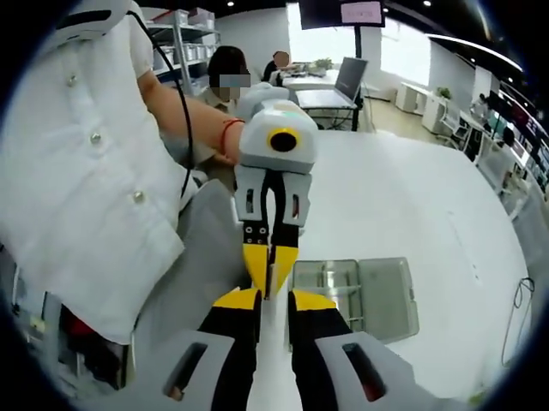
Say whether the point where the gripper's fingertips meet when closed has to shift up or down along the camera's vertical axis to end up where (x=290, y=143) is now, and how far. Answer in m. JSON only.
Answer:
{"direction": "up", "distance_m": 0.119}

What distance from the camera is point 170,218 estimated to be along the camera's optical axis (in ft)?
0.67

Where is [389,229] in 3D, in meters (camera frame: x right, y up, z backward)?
(0.274, -0.046, -0.376)

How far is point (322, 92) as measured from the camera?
844 mm

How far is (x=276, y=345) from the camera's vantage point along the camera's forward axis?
0.25 m

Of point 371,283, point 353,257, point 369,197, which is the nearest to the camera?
point 371,283

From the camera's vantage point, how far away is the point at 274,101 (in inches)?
5.88

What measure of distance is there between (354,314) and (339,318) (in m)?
0.25

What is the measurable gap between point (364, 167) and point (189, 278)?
22.62 inches

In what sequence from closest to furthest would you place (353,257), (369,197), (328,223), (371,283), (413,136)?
(371,283) → (353,257) → (328,223) → (369,197) → (413,136)

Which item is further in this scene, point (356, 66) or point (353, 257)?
point (356, 66)

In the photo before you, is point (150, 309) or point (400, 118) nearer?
point (150, 309)

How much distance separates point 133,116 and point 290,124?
19.9cm

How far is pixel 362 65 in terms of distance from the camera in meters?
0.54

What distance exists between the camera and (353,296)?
27.7 centimetres

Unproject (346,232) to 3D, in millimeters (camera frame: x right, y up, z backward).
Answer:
(160, -51, -387)

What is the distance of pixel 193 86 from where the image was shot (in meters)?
1.71

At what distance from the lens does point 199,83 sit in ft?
6.14

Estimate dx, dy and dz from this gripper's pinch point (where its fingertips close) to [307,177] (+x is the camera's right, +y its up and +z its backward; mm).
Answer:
(30, 97, -65)

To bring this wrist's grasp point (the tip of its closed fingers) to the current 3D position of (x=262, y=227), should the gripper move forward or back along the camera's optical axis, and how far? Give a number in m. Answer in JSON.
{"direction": "forward", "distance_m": 0.039}

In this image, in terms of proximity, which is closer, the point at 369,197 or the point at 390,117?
the point at 369,197

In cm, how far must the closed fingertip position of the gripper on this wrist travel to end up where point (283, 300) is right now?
20.6

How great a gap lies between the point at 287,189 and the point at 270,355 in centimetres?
27.3

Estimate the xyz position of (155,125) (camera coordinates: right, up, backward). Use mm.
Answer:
(-173, 123, -201)

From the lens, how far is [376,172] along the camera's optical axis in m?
0.52

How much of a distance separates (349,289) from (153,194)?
0.32 metres

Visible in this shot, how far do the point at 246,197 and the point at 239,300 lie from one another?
4.03 inches
